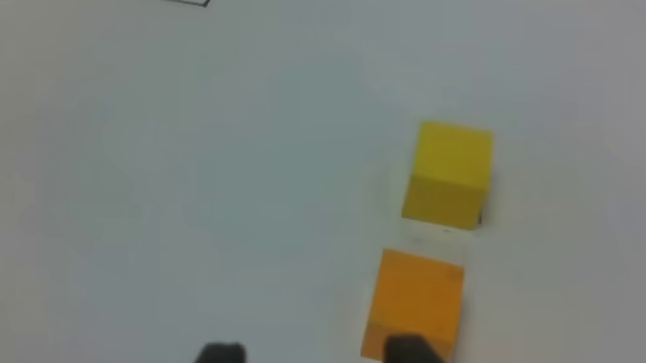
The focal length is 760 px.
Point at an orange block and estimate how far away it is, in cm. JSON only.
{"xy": [415, 303], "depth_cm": 35.8}
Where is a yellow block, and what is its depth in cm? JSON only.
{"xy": [451, 174], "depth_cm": 40.4}
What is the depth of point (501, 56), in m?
0.523
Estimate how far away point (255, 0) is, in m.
0.562
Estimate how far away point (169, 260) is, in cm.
41.5
